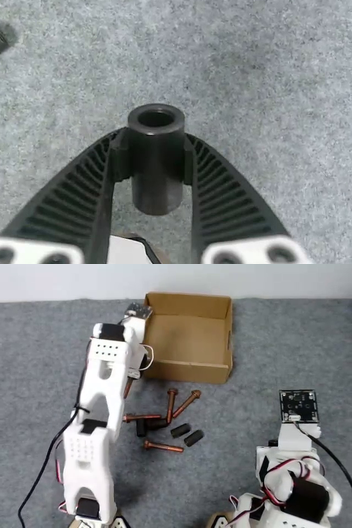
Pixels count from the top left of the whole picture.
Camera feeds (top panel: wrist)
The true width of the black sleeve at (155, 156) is 2.0 cm.
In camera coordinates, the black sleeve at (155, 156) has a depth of 11.8 cm.
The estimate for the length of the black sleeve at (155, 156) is 4.3 cm.
